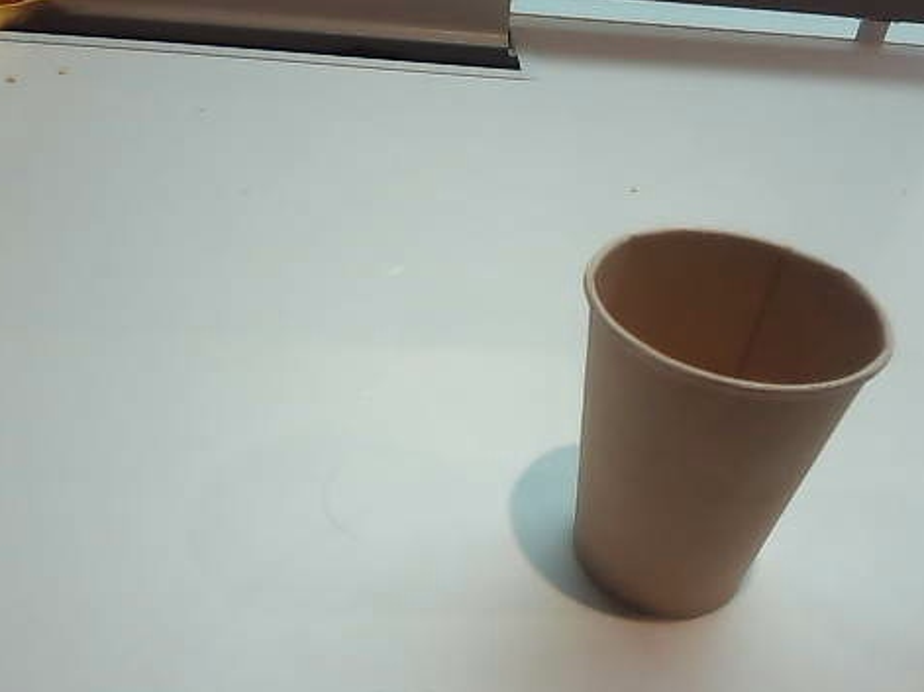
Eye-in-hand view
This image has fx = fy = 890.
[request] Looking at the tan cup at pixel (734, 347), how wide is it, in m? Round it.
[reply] 0.06 m
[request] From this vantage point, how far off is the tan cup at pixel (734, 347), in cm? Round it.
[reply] 26 cm
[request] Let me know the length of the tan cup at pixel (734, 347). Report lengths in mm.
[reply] 106 mm
